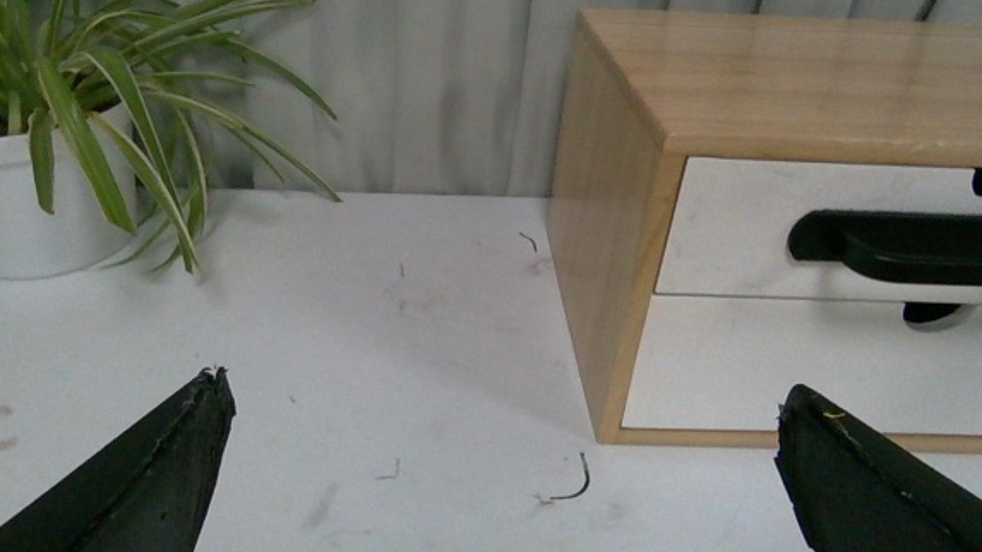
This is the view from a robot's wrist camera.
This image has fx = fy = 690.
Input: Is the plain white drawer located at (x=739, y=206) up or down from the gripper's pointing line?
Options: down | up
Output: down
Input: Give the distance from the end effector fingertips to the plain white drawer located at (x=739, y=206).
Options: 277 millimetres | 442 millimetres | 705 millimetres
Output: 277 millimetres
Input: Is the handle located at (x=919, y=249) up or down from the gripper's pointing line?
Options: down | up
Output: down
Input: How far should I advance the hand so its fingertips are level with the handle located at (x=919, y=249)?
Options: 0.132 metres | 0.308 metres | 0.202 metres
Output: 0.202 metres
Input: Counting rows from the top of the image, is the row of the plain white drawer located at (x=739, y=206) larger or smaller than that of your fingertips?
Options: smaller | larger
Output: smaller
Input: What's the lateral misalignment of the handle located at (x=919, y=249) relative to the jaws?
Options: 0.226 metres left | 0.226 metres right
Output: 0.226 metres right
